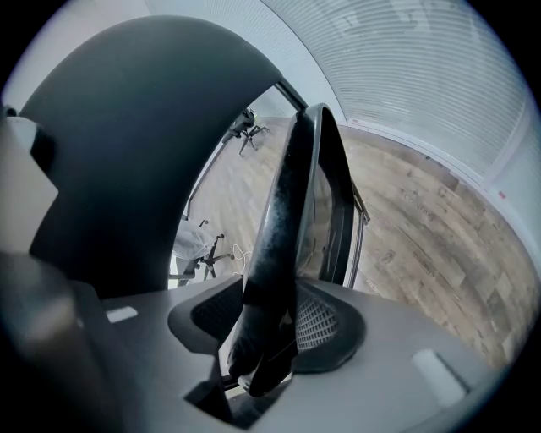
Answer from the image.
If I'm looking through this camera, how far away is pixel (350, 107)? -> 74.3 centimetres
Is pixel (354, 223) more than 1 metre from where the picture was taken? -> no
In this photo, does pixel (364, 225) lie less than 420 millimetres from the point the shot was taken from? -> no
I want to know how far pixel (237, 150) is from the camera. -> 266.1 centimetres
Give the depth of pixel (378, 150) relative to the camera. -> 68.7 centimetres
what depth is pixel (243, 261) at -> 129.7 centimetres
